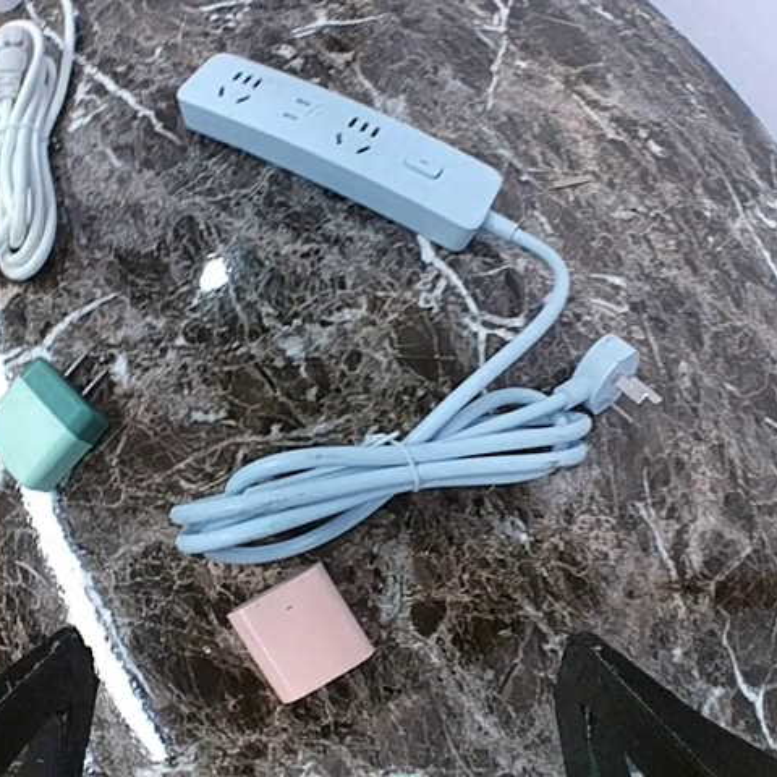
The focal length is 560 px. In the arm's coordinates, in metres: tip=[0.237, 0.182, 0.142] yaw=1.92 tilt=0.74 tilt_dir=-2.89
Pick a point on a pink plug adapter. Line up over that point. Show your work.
Pink plug adapter: pixel (300, 632)
Where the gripper would land: (305, 612)
Offset right in the picture ≈ -0.002 m
Offset up in the picture ≈ -0.008 m
Picture right, in the arm's axes = (cos(yaw), sin(yaw)) = (cos(1.92), sin(1.92)) = (-0.342, 0.940)
Picture up, in the arm's axes = (-sin(yaw), cos(yaw)) = (-0.940, -0.342)
Move = offset right × picture right + offset up × picture up = -0.002 × (-0.342, 0.940) + (-0.008) × (-0.940, -0.342) = (0.008, 0.001) m
New position = tip + move = (0.237, 0.182) + (0.008, 0.001) = (0.245, 0.183) m
Distance to move = √(0.008² + 0.001²) = 0.008 m
Lined up before moving (within 0.02 m)? 0.008 < 0.02, so yes
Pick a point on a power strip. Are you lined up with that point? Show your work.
Power strip: pixel (256, 109)
Where the gripper would land: (305, 612)
Offset right in the picture ≈ -0.026 m
Offset up in the picture ≈ 0.234 m
Picture right, in the arm's axes = (cos(yaw), sin(yaw)) = (cos(1.92), sin(1.92)) = (-0.342, 0.940)
Picture up, in the arm's axes = (-sin(yaw), cos(yaw)) = (-0.940, -0.342)
Move = offset right × picture right + offset up × picture up = -0.026 × (-0.342, 0.940) + 0.234 × (-0.940, -0.342) = (-0.211, -0.104) m
New position = tip + move = (0.237, 0.182) + (-0.211, -0.104) = (0.026, 0.078) m
Distance to move = √((-0.211)² + (-0.104)²) = 0.235 m
Lined up (within 0.02 m)? 0.235 ≥ 0.02, so no
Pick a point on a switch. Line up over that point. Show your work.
Switch: pixel (418, 162)
Where the gripper would land: (305, 612)
Offset right in the picture ≈ 0.054 m
Offset up in the picture ≈ 0.200 m
Picture right, in the arm's axes = (cos(yaw), sin(yaw)) = (cos(1.92), sin(1.92)) = (-0.342, 0.940)
Picture up, in the arm's axes = (-sin(yaw), cos(yaw)) = (-0.940, -0.342)
Move = offset right × picture right + offset up × picture up = 0.054 × (-0.342, 0.940) + 0.200 × (-0.940, -0.342) = (-0.206, -0.018) m
New position = tip + move = (0.237, 0.182) + (-0.206, -0.018) = (0.031, 0.164) m
Distance to move = √((-0.206)² + (-0.018)²) = 0.207 m
Lined up before moving (within 0.02 m)? 0.207 ≥ 0.02, so no
